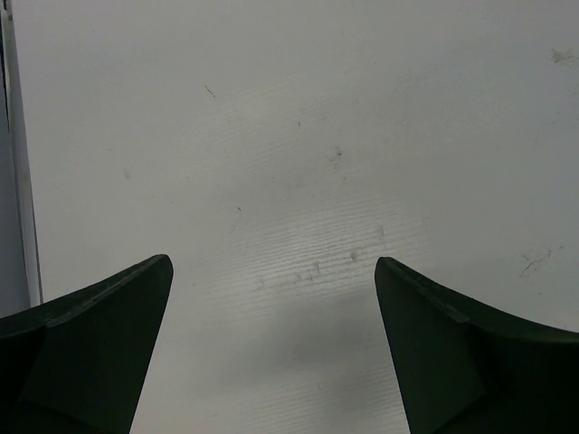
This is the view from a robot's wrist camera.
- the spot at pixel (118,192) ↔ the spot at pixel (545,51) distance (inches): 14.9
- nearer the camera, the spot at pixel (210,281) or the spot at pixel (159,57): spot at pixel (210,281)
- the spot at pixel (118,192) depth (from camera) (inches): 12.6
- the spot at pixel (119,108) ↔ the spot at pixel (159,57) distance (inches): 2.5
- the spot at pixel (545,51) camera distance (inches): 11.1
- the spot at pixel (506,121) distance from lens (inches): 10.9
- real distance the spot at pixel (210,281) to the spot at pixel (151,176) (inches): 4.4
